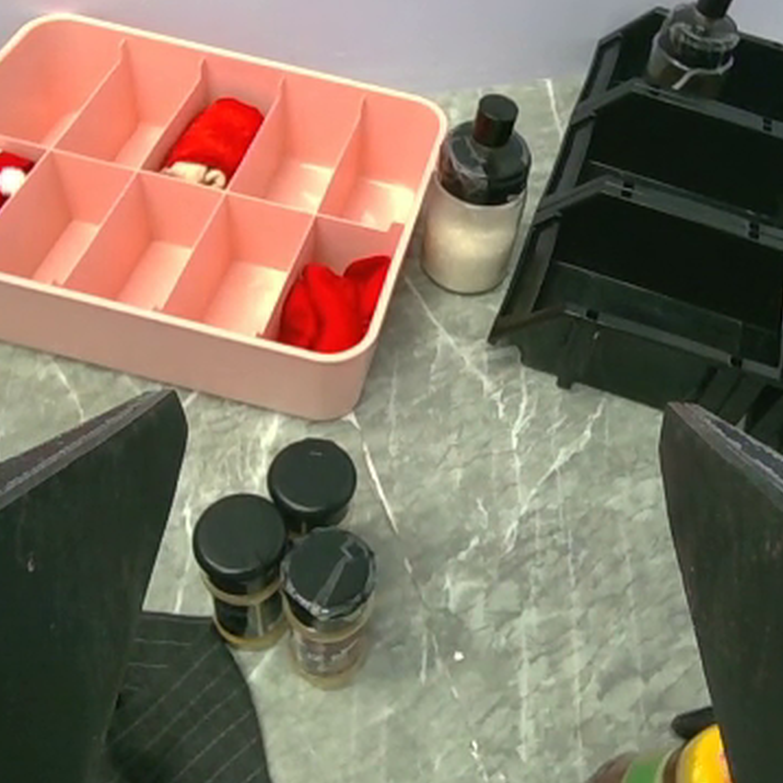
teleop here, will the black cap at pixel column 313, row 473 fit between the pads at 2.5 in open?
yep

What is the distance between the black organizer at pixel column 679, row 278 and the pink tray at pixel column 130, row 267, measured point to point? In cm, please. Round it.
38 cm

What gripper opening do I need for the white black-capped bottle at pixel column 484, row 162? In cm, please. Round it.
6 cm

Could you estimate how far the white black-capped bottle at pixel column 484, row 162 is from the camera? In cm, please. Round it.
53 cm

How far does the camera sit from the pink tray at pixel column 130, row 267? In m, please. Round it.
0.56 m

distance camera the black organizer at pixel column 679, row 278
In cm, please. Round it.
61 cm

